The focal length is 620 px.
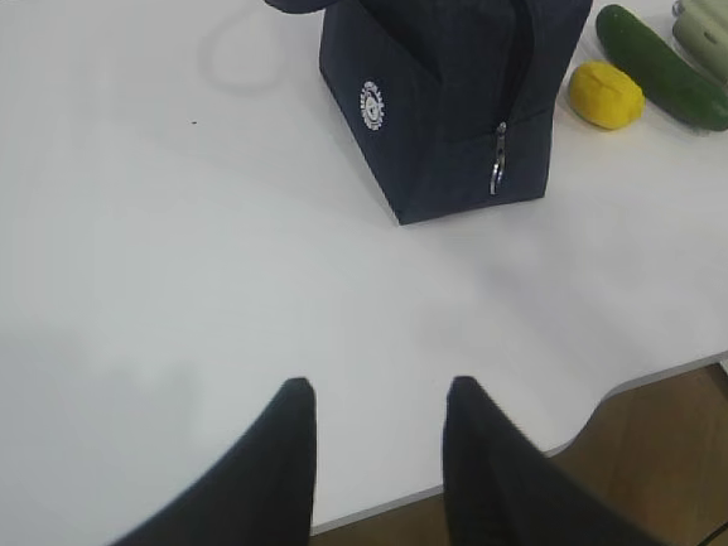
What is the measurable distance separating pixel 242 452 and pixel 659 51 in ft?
1.906

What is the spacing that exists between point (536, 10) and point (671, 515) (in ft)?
3.290

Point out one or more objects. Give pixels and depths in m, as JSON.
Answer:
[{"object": "bag", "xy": [451, 82], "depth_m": 0.373}]

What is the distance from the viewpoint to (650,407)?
46.47 inches

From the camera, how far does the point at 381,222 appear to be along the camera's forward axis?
46.4 cm

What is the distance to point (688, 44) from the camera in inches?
22.34

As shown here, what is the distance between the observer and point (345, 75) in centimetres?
49.1

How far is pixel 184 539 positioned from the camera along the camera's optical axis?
0.069 metres

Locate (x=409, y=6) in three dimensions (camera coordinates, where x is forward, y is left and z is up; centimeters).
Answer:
(37.6, -2.8, 16.2)

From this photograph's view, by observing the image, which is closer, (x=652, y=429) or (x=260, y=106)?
(x=260, y=106)

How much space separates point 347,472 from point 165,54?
0.428 meters

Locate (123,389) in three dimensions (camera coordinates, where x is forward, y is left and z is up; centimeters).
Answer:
(37.7, 14.4, -6.9)

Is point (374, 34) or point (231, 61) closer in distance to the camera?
point (374, 34)

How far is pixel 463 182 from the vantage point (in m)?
0.434

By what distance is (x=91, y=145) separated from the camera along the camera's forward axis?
50.5 cm

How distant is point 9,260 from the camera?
1.423ft

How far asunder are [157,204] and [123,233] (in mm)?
34

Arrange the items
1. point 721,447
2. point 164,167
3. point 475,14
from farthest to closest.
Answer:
point 721,447
point 164,167
point 475,14
